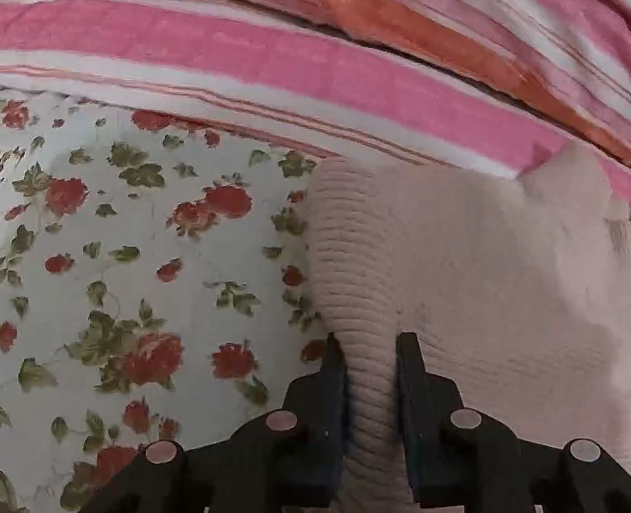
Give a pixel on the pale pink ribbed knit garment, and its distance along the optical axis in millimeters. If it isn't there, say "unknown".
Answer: x=535, y=312, 154 millimetres
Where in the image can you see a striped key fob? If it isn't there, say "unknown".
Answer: unknown
